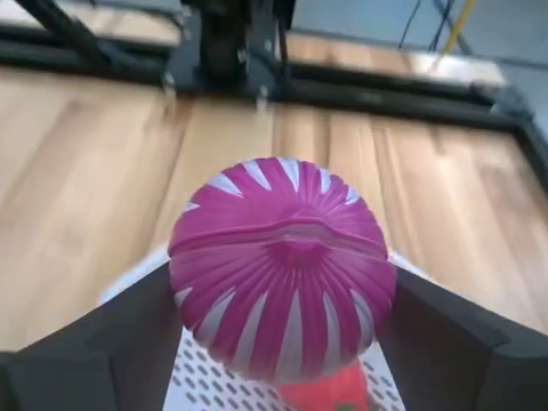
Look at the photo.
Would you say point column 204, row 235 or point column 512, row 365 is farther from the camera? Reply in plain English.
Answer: Comparing point column 512, row 365 and point column 204, row 235, the more distant object is point column 204, row 235.
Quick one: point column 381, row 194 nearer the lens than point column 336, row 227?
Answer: No
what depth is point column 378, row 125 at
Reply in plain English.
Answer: Relative to the camera, point column 378, row 125 sits at a depth of 446 mm.
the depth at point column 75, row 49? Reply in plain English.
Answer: Seen from the camera, point column 75, row 49 lies at a depth of 403 mm.
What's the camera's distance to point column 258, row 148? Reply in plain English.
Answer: The depth of point column 258, row 148 is 390 mm.
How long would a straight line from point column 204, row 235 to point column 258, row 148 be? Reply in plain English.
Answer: Measured in 3D, the distance from point column 204, row 235 to point column 258, row 148 is 313 mm.
